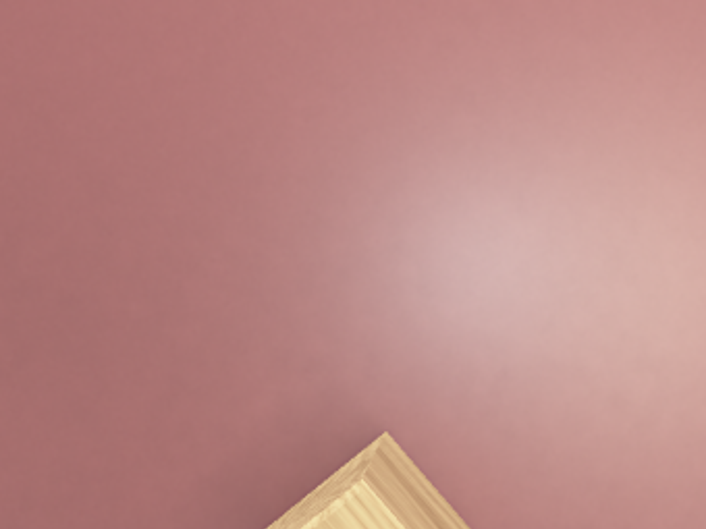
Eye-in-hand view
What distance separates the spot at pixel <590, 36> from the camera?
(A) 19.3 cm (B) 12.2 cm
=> A
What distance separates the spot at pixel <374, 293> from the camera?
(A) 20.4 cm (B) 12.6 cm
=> A
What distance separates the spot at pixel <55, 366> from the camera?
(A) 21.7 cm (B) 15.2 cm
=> A
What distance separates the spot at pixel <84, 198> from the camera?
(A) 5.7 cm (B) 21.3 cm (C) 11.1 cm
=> B
